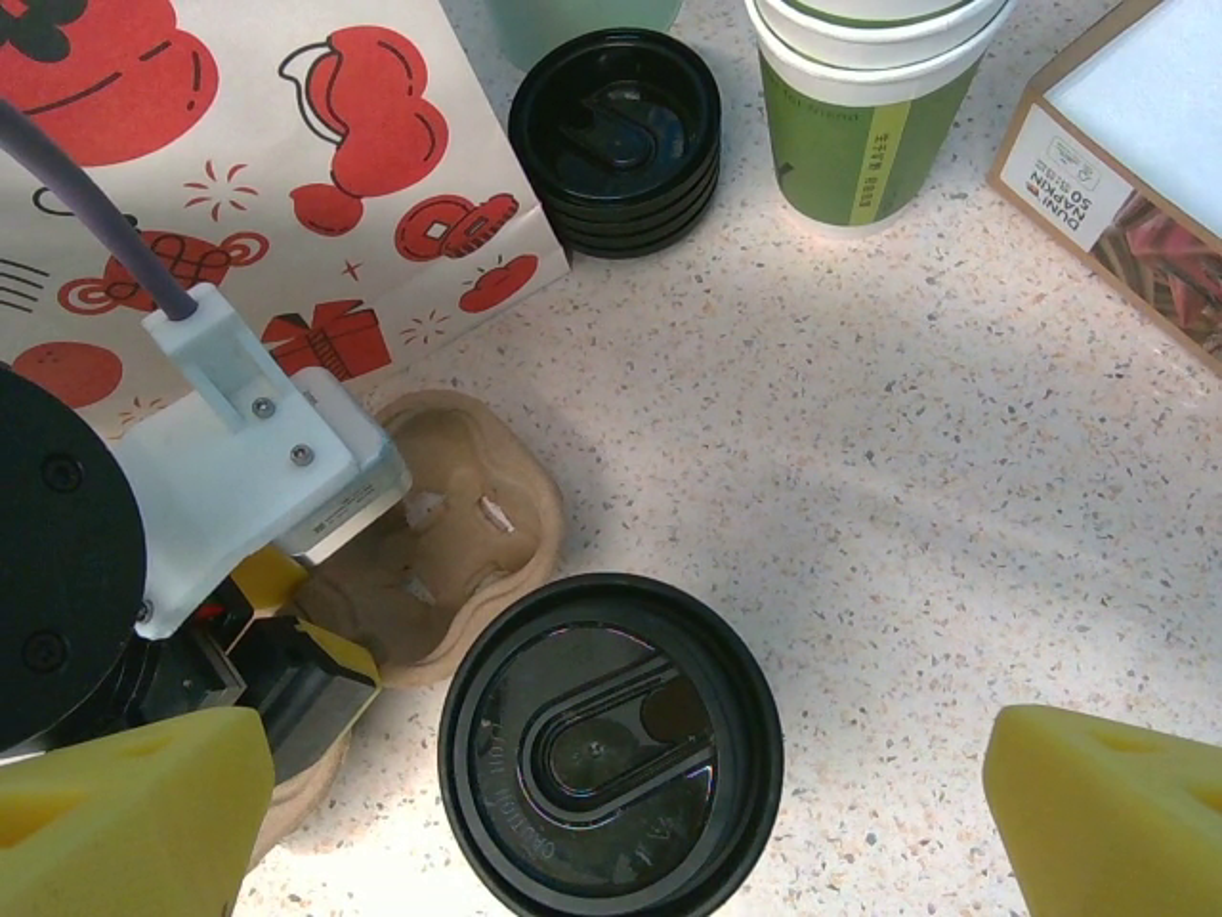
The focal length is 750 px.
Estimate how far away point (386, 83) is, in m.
0.228
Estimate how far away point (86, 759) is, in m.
0.076
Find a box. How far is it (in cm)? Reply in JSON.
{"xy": [1110, 161], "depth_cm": 26.3}
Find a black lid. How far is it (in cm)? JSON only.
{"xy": [613, 753], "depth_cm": 17.9}
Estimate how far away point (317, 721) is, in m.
0.221
